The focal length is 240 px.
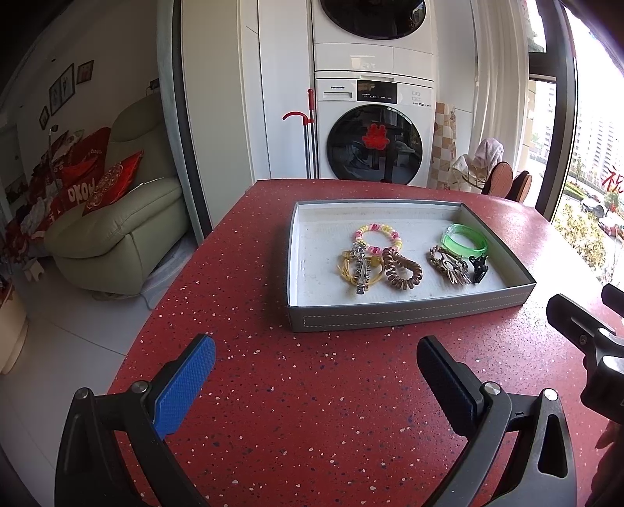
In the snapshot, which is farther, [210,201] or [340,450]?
[210,201]

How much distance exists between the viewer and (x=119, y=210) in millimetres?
661

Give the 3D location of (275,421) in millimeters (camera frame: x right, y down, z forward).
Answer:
(-29, 116, 153)

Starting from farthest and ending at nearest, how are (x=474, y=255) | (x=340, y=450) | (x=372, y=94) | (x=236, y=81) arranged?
(x=372, y=94)
(x=236, y=81)
(x=474, y=255)
(x=340, y=450)

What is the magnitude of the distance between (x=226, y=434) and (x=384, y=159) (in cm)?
124.7

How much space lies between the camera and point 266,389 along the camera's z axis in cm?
17.4

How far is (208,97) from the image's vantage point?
27.95 inches

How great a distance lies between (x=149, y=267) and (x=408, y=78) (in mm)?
1476

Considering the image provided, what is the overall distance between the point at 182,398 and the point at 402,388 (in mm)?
163

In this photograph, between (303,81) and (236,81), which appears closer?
(236,81)

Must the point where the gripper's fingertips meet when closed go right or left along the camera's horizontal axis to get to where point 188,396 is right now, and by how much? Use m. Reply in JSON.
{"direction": "left", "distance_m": 0.047}

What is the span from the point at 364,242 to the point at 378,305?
0.128 meters

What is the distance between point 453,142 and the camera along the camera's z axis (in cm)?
103.5

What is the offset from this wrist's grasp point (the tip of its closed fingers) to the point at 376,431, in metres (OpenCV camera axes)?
(0.045, 0.086, 0.011)

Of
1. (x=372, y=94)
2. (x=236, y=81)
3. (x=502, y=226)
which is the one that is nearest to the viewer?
(x=502, y=226)

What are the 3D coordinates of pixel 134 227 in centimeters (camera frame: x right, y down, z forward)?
(-68.3, -15.0, 71.9)

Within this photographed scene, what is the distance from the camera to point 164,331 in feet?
0.719

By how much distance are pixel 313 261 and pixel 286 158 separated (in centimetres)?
105.4

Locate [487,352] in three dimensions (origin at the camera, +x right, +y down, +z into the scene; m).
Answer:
(0.168, 0.084, 0.179)

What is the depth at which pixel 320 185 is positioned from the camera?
0.504 m

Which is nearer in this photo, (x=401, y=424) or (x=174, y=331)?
(x=401, y=424)

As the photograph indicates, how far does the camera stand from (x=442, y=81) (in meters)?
0.905

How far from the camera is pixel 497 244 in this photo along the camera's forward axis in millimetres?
270

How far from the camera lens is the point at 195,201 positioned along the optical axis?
1024 millimetres

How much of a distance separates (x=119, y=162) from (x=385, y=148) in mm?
1498

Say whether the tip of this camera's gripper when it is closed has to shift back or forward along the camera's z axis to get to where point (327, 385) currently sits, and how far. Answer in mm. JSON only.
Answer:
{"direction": "forward", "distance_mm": 45}

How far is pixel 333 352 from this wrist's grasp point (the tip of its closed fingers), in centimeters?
8.2
